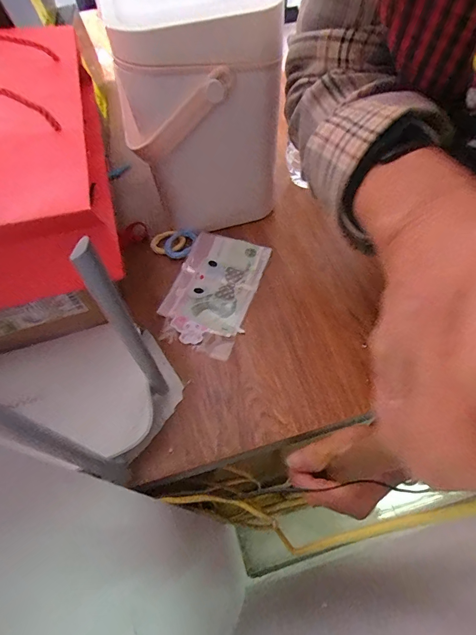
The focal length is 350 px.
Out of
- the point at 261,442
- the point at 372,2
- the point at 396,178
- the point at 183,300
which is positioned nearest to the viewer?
the point at 396,178

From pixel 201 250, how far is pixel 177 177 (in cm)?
8.8

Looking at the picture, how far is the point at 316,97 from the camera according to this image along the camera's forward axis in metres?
0.249

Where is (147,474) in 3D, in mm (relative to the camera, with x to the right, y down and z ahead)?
(-79, 137, 305)

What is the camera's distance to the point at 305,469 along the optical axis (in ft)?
0.992

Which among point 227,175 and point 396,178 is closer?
point 396,178

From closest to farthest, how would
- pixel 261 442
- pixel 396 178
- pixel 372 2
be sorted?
1. pixel 396 178
2. pixel 372 2
3. pixel 261 442

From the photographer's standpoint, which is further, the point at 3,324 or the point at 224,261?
the point at 224,261

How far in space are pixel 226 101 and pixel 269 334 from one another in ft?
0.744

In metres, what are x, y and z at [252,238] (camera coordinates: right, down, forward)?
(0.018, -0.100, 0.442)

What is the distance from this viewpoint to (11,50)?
0.310m

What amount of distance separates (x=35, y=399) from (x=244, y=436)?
19.8cm

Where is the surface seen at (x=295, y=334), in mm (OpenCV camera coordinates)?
(61, 18, 373)

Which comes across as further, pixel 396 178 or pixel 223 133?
pixel 223 133

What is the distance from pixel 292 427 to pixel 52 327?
0.258 metres

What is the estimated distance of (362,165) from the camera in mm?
198

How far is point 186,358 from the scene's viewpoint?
14.45 inches

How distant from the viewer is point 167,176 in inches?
15.17

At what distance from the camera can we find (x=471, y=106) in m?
0.197

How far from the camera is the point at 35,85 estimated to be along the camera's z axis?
355 mm

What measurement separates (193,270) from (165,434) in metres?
0.192

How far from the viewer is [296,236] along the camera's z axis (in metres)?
0.437

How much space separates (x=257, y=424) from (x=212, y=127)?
0.290m
